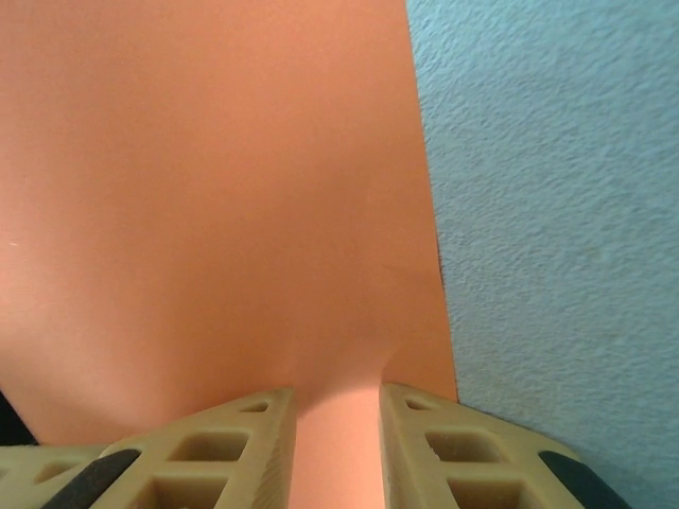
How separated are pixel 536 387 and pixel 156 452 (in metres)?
0.060

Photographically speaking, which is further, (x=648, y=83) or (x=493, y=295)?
(x=493, y=295)

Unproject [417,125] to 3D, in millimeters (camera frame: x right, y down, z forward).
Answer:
(12, -18, 61)

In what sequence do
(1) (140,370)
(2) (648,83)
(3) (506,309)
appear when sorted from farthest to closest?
(1) (140,370) > (3) (506,309) > (2) (648,83)

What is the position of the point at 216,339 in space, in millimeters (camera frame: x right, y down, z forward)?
(-27, 20, 94)

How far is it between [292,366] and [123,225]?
0.159 ft

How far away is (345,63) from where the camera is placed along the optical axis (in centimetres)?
6.3

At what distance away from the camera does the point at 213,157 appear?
0.079m

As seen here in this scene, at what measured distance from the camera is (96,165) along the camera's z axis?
0.288 ft

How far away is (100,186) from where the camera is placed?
0.089m

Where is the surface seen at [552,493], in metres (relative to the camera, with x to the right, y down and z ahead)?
(0.028, 0.031, 0.054)

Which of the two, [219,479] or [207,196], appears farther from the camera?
[207,196]

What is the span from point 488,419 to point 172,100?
0.082 metres

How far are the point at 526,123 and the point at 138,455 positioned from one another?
0.072 metres

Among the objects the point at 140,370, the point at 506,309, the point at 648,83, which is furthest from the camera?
the point at 140,370

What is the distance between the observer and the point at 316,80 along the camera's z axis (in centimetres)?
6.6

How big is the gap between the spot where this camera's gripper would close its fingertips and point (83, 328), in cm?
6.4

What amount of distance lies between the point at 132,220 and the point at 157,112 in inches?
0.96

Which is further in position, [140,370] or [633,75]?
[140,370]

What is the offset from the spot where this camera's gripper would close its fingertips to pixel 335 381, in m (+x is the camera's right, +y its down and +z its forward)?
(-0.001, -0.005, 0.000)

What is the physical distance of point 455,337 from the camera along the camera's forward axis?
0.073m

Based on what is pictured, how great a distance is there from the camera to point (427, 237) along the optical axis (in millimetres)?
68

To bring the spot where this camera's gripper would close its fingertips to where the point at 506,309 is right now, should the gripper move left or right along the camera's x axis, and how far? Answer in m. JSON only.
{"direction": "right", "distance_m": 0.025}

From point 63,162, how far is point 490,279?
0.292 feet

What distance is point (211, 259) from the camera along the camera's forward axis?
88 mm

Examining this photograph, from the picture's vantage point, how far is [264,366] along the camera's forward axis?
0.312 ft
